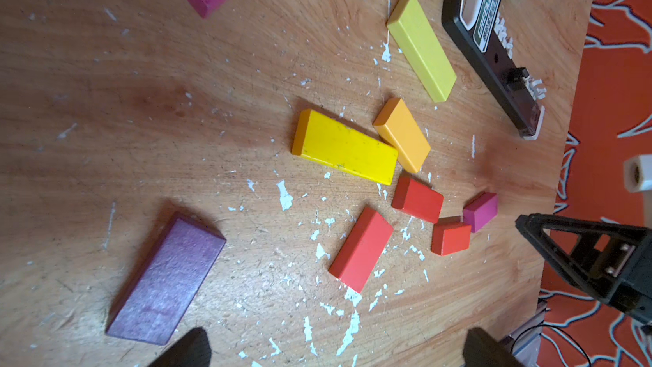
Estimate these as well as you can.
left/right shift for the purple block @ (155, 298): Left 9.0 cm.
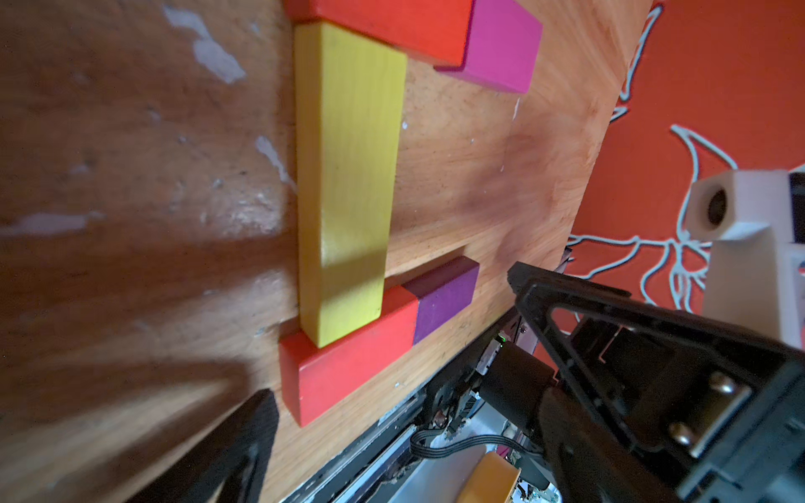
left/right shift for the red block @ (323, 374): Left 3.0 cm.
